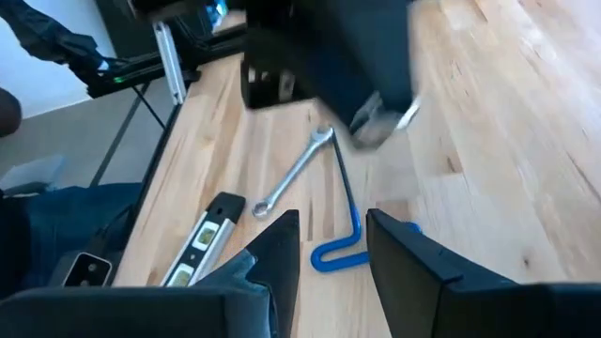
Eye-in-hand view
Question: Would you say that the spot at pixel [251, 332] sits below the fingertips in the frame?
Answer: yes

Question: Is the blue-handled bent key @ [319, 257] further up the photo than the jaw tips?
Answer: no

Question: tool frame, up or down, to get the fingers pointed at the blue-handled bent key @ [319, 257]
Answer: down

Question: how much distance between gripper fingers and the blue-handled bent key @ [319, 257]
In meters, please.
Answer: about 0.193 m

